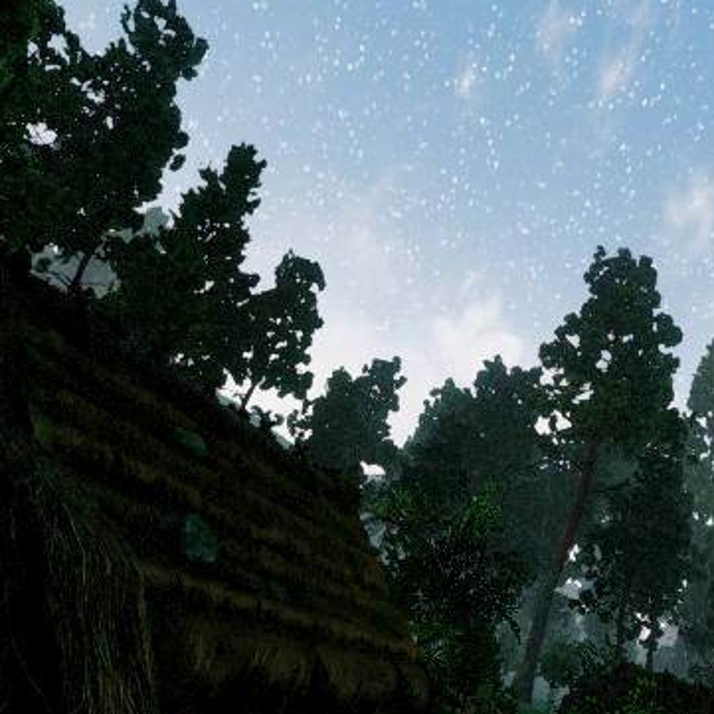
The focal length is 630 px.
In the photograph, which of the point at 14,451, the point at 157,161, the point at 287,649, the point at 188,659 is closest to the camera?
the point at 14,451

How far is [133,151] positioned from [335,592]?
4370 cm

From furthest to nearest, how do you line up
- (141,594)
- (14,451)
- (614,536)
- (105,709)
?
(614,536) > (141,594) > (14,451) > (105,709)

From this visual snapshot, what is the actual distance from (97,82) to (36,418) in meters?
66.5

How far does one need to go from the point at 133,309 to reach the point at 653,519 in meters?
54.0

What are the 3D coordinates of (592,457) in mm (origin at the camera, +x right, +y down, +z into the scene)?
(27175, 11644, 69633)

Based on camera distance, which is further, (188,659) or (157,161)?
(157,161)

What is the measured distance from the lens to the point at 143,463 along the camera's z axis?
10606mm

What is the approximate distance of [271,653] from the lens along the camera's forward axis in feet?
35.2

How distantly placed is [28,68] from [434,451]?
47.8 meters

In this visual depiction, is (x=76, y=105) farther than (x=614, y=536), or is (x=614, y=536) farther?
(x=614, y=536)

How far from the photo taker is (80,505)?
2263 millimetres

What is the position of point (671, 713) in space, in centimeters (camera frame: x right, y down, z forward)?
(1396, 1584, 2600)

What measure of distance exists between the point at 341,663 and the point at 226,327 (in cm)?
4461

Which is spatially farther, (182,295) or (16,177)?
(182,295)

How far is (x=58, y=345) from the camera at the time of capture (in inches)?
416

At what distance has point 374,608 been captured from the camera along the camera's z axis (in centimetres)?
1597

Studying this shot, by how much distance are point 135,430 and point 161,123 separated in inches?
1956

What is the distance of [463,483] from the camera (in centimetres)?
3957

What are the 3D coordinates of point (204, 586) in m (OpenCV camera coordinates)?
(-2.27, 3.52, 9.93)

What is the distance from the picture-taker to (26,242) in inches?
1885

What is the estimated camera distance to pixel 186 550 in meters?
10.1

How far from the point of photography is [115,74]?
203ft
